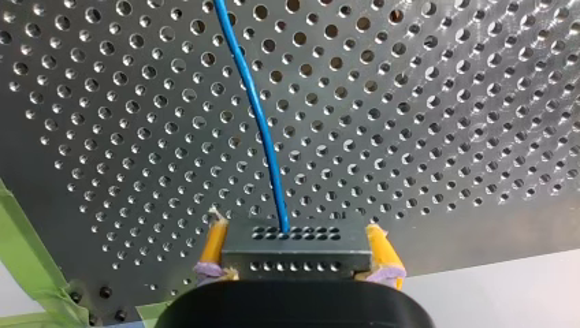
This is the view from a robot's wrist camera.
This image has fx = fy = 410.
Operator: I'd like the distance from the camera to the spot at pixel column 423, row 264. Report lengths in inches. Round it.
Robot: It's about 14 in away.
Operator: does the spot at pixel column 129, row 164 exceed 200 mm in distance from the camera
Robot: Yes
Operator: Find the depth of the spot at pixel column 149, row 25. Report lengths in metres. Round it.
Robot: 0.25 m.
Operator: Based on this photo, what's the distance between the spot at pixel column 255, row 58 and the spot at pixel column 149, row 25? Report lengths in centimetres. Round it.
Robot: That's roughly 7 cm.
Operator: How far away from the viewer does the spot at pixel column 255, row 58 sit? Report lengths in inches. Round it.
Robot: It's about 10 in away.
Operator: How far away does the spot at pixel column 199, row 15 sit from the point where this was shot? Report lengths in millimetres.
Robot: About 252 mm from the camera.
